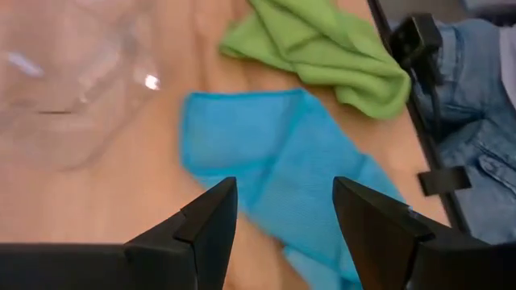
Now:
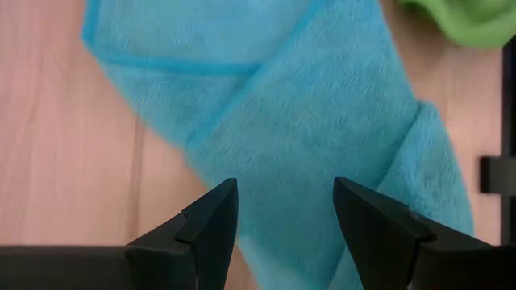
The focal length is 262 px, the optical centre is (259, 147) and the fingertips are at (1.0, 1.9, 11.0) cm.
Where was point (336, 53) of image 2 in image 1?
[312, 142]
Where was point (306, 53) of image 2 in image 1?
[298, 144]
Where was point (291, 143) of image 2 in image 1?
[302, 195]
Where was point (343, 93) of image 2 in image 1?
[322, 162]
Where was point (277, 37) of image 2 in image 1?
[280, 139]
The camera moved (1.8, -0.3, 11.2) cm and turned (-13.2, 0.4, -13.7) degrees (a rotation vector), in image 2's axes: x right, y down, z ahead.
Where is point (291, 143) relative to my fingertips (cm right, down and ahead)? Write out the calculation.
Same point in image 1: (302, 195)
Lens distortion: small
Without the rotation = (302, 195) rotated by (13.2, -0.4, 13.7) degrees = (294, 143)
Disparity in x = 294 − 291 = 3 px, too small to triangulate
Depth ≈ 14.3 cm
Right of the camera = (x − centre x) × depth / focal length = (291 − 259) × 14.3 / 262 = 1.7 cm
Down from the camera = (y − centre y) × depth / focal length = (143 − 147) × 14.3 / 262 = -0.2 cm
Offset = (right, down, depth) − fingertips = (1.7, -0.2, 14.3) − (1.0, 1.9, 11.0) = (0.7, -2.1, 3.3) cm
Between the fingers? no
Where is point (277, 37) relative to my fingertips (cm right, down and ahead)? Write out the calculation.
Same point in image 1: (280, 139)
Lens distortion: small
Without the rotation = (280, 139) rotated by (13.2, -0.4, 13.7) degrees = (288, 83)
Disparity in y = 83 − 37 = 46 px
Pixels from centre = 83 − 147 = -64 px
Depth = (focal length × move down − pixels from centre × move ahead) / disparity = (262 × (-0.3) − (-64) × 11.2) / 46 = (-78.6 − (-716.8)) / 46 = 638.2 / 46 = 13.9 cm
Right of the camera = (x − centre x) × depth / focal length = (277 − 259) × 13.9 / 262 = 1.0 cm
Down from the camera = (y − centre y) × depth / focal length = (37 − 147) × 13.9 / 262 = -5.8 cm
Offset = (right, down, depth) − fingertips = (1.0, -5.8, 13.9) − (1.0, 1.9, 11.0) = (0.0, -7.7, 2.9) cm
Between the fingers? no
